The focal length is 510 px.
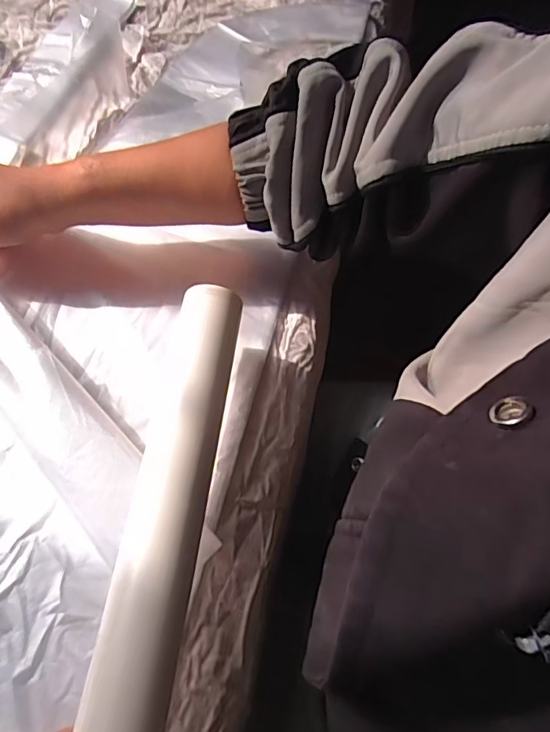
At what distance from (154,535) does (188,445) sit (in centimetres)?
4.8

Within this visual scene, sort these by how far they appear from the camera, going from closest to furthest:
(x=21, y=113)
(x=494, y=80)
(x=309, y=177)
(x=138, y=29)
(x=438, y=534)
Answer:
1. (x=438, y=534)
2. (x=494, y=80)
3. (x=309, y=177)
4. (x=21, y=113)
5. (x=138, y=29)

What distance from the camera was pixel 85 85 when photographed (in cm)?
47.0

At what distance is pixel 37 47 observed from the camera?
19.33 inches

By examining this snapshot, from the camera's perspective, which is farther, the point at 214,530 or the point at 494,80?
the point at 214,530

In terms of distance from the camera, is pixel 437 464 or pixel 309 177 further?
pixel 309 177

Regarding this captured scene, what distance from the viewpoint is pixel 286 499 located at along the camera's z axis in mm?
345

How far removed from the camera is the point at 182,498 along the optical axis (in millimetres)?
259

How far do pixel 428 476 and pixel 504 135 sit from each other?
6.16 inches

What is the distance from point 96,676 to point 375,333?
48.0cm

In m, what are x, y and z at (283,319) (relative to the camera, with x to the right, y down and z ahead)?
(0.003, -0.037, 0.391)

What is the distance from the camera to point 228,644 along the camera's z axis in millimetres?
300

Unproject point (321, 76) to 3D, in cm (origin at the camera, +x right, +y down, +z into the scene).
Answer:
(2.4, -16.1, 27.3)

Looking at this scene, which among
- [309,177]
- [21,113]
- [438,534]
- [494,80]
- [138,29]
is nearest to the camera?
[438,534]

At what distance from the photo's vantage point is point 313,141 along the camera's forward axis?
0.28 meters

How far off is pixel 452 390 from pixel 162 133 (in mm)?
344

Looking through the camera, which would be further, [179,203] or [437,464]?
[179,203]

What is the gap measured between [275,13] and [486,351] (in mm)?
505

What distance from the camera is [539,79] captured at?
0.21m

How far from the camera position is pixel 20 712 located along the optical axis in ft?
0.86

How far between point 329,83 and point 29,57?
393 mm

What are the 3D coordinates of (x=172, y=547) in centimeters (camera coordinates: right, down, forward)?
(-5.1, 8.5, 24.6)

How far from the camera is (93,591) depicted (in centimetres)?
29.2
